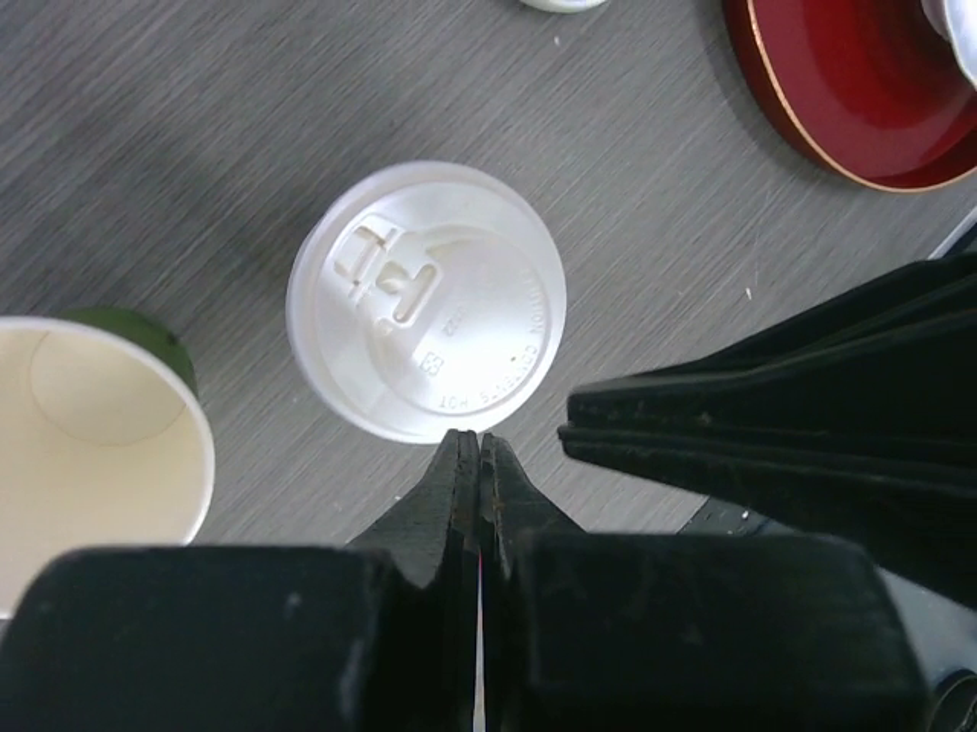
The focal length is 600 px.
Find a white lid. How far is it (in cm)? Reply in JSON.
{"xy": [429, 285], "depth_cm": 17.4}
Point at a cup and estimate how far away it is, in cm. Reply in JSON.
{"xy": [107, 441], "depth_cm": 26.0}
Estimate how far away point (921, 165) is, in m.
0.399
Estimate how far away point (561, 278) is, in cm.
19.2
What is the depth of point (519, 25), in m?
0.288
